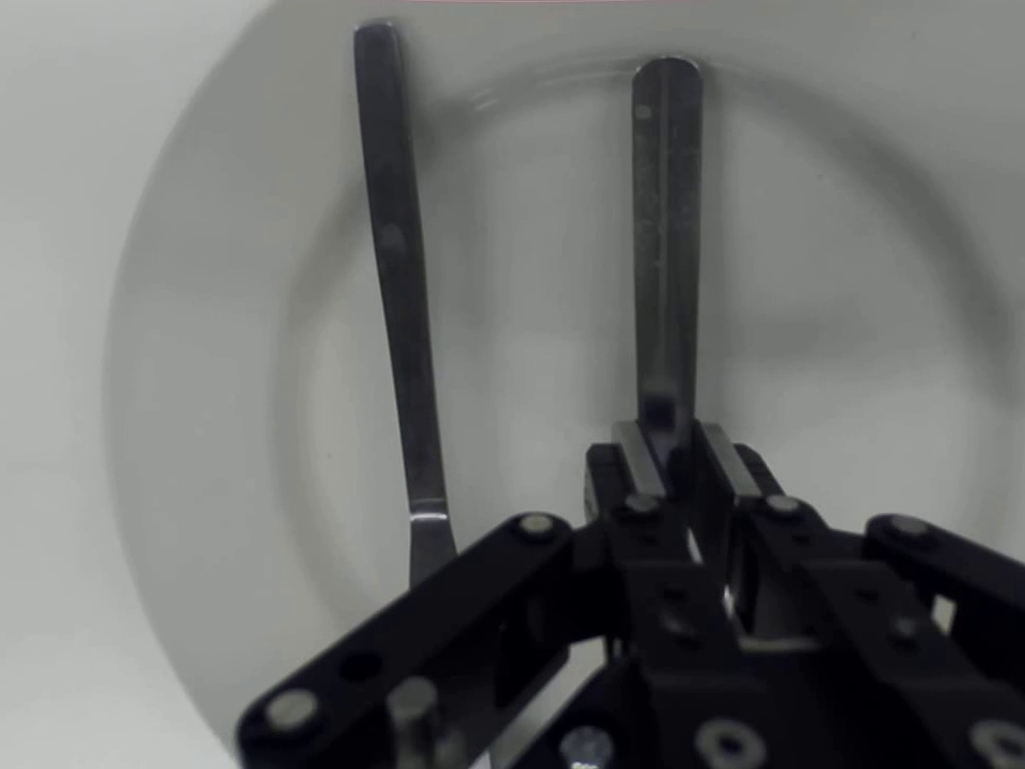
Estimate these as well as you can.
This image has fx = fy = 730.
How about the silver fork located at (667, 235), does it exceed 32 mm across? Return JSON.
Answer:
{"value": false}
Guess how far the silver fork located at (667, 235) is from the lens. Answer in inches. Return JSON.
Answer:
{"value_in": 6.5}
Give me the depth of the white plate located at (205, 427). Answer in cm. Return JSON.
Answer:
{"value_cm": 18.8}
